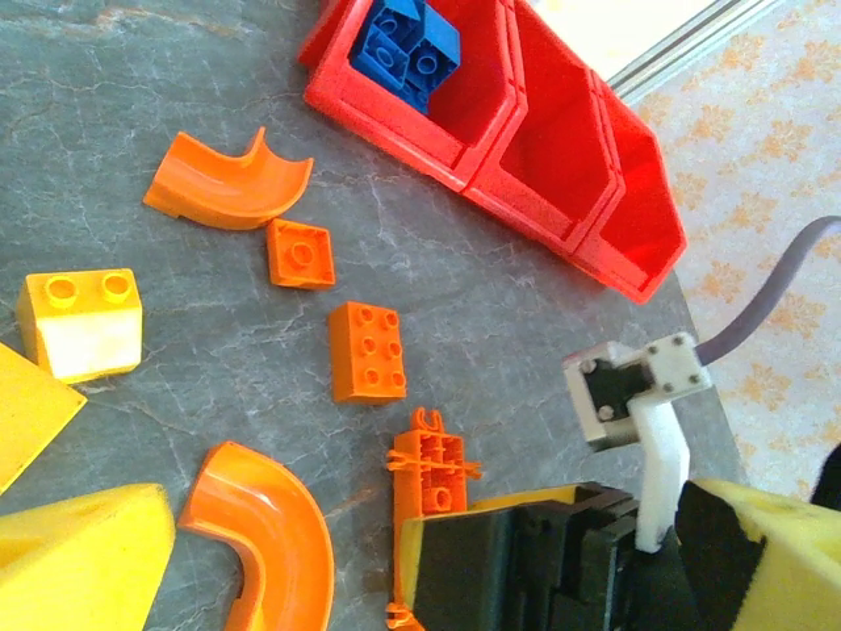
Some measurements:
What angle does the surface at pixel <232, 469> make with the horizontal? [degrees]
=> Around 44°.
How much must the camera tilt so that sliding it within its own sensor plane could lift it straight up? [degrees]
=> Around 42°.
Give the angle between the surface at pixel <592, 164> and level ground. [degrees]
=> Around 90°.
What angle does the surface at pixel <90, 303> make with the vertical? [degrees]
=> Around 90°.
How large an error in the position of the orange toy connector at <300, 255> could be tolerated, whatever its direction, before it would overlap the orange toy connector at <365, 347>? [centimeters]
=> Around 1.1 cm.
